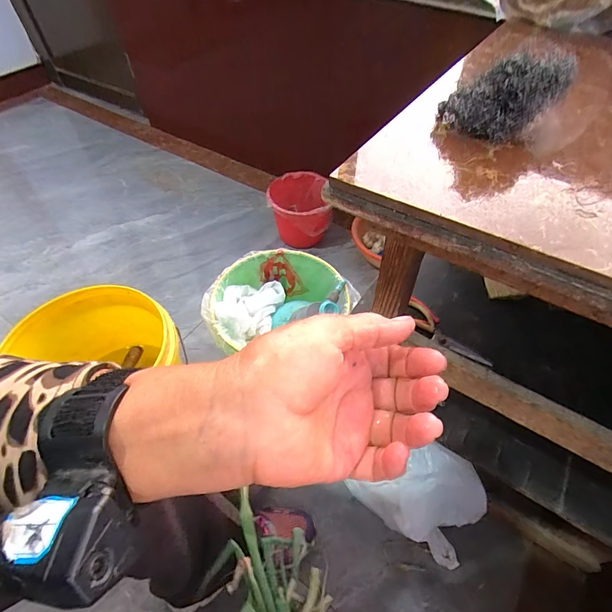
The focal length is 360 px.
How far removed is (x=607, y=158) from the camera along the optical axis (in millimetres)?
275

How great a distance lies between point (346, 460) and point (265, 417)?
0.069 metres

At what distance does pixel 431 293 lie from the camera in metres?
0.597

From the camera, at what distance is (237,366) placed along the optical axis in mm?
168

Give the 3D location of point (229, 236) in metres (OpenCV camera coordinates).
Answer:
(-0.233, -0.212, 1.106)

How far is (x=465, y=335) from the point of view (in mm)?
556

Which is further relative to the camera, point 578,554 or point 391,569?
point 391,569

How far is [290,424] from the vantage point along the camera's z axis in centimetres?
16.4

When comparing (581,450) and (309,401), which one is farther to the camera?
(581,450)

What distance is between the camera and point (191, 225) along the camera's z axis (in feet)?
3.757

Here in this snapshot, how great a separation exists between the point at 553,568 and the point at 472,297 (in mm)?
460

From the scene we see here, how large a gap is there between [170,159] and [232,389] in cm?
144.5

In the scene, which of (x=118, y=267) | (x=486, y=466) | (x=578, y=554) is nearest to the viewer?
(x=486, y=466)

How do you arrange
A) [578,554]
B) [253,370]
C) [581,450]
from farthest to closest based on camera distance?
[578,554] > [581,450] > [253,370]

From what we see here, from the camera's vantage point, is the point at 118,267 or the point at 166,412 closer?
the point at 166,412

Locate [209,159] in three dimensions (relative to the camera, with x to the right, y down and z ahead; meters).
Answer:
(-0.369, -0.562, 1.390)

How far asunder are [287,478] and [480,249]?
0.177 meters

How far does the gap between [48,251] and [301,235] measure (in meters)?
0.767

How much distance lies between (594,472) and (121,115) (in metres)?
1.952

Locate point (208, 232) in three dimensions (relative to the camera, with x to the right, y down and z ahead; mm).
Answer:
(-301, -228, 1119)

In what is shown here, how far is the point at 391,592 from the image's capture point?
0.578 meters

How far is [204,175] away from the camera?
1.338 m

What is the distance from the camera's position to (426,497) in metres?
0.528
